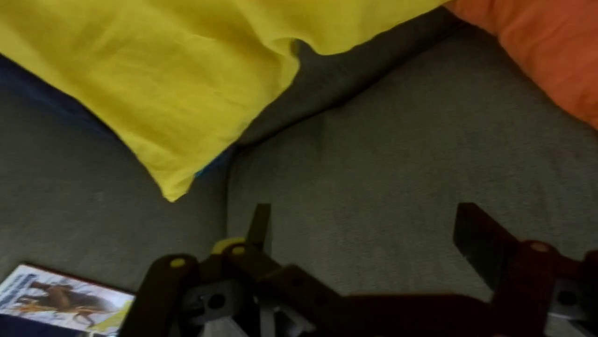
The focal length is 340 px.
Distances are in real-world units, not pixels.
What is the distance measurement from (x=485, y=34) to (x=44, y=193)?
58.2cm

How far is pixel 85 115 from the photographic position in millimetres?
419

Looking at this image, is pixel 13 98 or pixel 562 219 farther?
pixel 13 98

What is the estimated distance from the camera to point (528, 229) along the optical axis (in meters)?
0.345

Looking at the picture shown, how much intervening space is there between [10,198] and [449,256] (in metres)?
0.521

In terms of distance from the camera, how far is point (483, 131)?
385 mm

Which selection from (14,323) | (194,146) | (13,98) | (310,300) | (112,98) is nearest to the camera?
(310,300)

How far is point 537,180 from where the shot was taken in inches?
13.80

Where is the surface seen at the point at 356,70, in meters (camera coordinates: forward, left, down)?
(0.521, -0.085, -0.151)

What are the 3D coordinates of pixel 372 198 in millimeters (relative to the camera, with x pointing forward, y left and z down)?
(439, -92, 36)

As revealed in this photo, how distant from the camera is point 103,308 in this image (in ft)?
1.705

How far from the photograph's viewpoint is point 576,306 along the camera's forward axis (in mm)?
113

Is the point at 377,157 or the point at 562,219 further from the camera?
the point at 377,157

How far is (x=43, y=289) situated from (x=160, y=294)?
0.504 m

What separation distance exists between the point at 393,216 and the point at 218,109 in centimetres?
24.5

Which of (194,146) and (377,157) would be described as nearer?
(194,146)

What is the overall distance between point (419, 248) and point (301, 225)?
171mm

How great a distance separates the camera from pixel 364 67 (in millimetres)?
515

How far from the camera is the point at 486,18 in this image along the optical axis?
13.99 inches

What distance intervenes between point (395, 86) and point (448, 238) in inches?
8.45

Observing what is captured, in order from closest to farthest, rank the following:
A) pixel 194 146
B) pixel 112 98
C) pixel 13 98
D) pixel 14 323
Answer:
pixel 112 98 < pixel 194 146 < pixel 13 98 < pixel 14 323

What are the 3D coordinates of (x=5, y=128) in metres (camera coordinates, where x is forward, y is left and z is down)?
(0.403, 0.347, -0.049)

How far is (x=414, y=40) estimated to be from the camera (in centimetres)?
48.5
